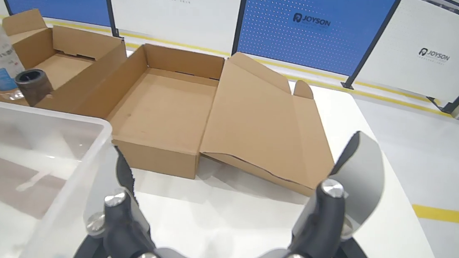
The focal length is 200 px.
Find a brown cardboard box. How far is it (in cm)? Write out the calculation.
Location: (173, 107)
Edge pixels: (89, 97), (324, 131)
Span in pixels = √((324 - 89)² + (131 - 97)²) = 237 px
Physical span ≈ 48.7 cm
Distance = focal length × physical span / span in pixels = 200 × 48.7 / 237 = 41.1 cm
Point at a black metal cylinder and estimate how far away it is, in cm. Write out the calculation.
Location: (33, 82)
Edge pixels: (21, 92), (47, 77)
Span in pixels = √((47 - 21)² + (92 - 77)²) = 30 px
Physical span ≈ 5.1 cm
Distance = focal length × physical span / span in pixels = 200 × 5.1 / 30 = 34.0 cm
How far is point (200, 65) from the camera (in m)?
0.525
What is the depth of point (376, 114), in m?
1.995
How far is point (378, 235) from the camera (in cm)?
30.7
